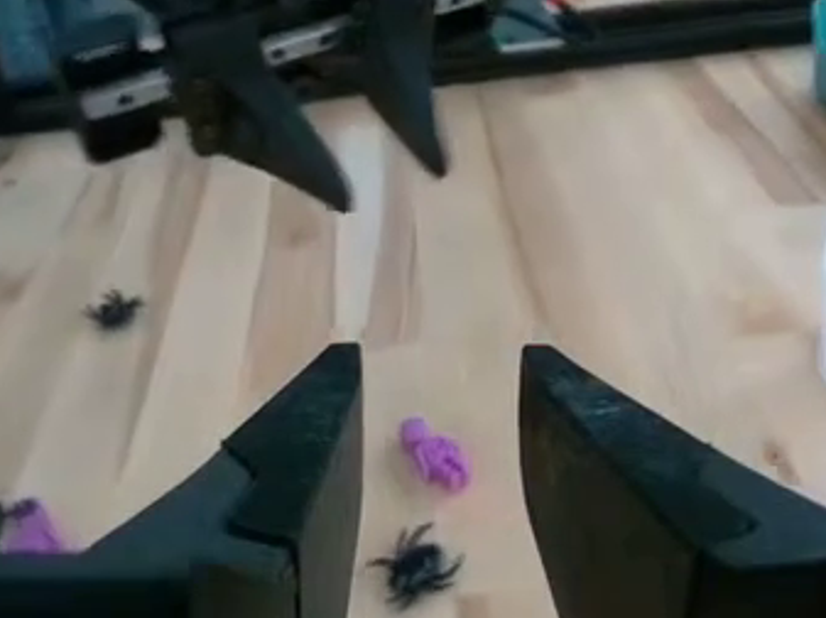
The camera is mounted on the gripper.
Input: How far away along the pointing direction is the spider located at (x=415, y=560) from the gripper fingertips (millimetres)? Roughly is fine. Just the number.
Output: 129
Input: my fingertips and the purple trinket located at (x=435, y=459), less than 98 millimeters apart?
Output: No
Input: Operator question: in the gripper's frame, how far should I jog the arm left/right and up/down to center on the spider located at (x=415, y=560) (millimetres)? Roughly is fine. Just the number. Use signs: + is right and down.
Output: (3, 142)
